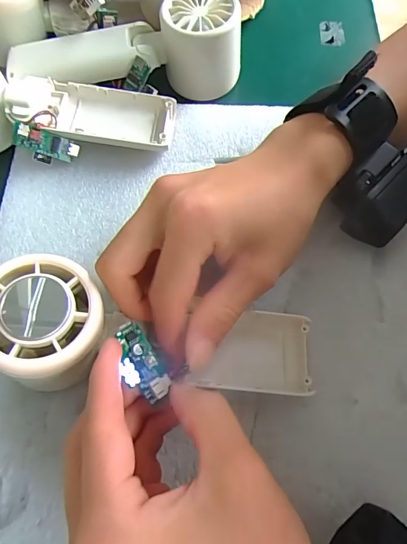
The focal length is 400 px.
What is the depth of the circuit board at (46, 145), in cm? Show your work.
Edge pixels: (13, 133), (77, 157)
True size: about 4.5 cm
Size in the image = sqrt((77 - 13)^2 + (157 - 133)^2) = 68 px
Distance = focal length * true size / size in the image = 400 * 4.5 / 68 = 26.5 cm
